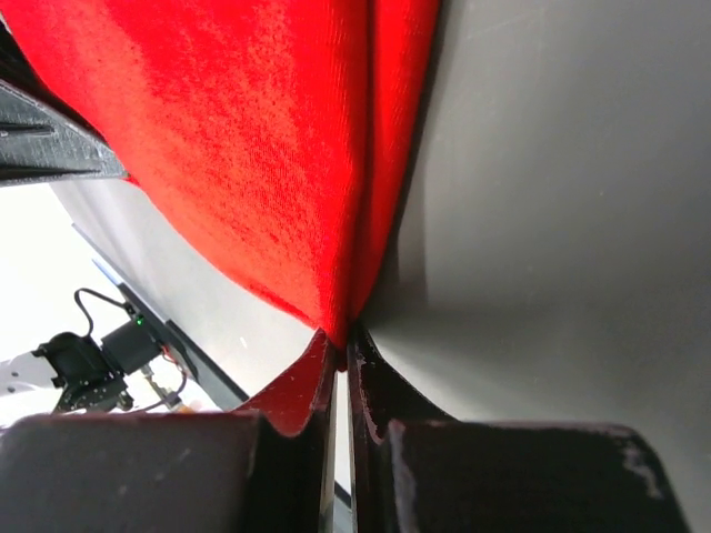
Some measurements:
Question: Does the spot at pixel column 454, row 63 lie beyond 120 millimetres of the camera? Answer yes or no.
Answer: No

Question: Say the depth of the spot at pixel column 422, row 183. Answer in mm. No need to be exact. Don't use digits.
Answer: Ninety-two millimetres

Question: The spot at pixel column 654, row 237: less than 100 millimetres from camera? Answer yes or no.
Answer: Yes

Question: Which one is farther, camera-wise: the spot at pixel column 31, row 19 or the spot at pixel column 454, row 198?
Answer: The spot at pixel column 31, row 19

